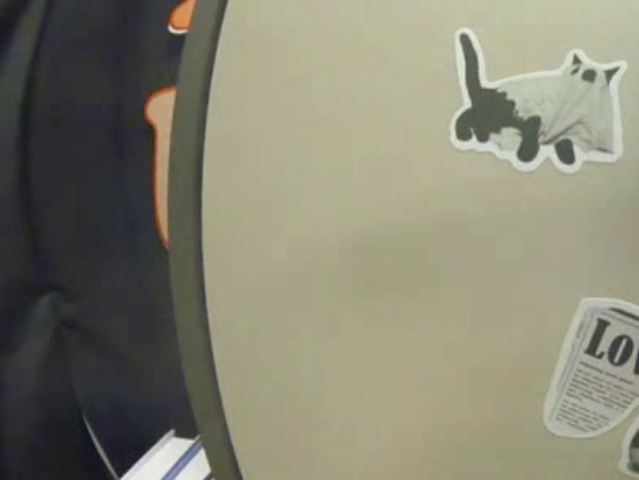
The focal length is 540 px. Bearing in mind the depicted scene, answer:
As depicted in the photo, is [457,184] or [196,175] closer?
[457,184]

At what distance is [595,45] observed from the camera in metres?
0.143

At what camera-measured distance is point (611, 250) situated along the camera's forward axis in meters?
0.148

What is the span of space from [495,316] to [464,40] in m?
0.109

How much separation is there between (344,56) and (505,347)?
131 mm

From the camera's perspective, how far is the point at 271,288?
0.680ft

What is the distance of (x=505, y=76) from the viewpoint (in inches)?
6.25

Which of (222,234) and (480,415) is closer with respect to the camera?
(480,415)

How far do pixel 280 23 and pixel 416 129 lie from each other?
0.246ft

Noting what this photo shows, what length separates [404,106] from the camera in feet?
0.577

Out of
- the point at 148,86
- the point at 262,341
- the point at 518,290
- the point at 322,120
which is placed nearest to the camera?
the point at 518,290

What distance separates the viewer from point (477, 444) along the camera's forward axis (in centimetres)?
17.9

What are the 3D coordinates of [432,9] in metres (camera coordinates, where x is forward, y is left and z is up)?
(0.168, -0.032, 0.092)

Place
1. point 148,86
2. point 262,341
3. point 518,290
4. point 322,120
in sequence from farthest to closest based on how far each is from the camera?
point 148,86 → point 262,341 → point 322,120 → point 518,290

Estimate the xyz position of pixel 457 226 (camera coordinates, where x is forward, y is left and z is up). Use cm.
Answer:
(17.2, -4.6, 0.5)

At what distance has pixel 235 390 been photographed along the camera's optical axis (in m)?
0.225

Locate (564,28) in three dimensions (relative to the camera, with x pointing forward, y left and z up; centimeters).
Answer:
(14.8, -7.3, 8.1)

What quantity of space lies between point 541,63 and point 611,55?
2.4 cm

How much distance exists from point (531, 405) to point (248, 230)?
129 millimetres

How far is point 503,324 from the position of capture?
169mm

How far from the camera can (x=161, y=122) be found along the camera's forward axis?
76.9cm

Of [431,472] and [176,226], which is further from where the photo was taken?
[176,226]

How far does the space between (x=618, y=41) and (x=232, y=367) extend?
20.6cm
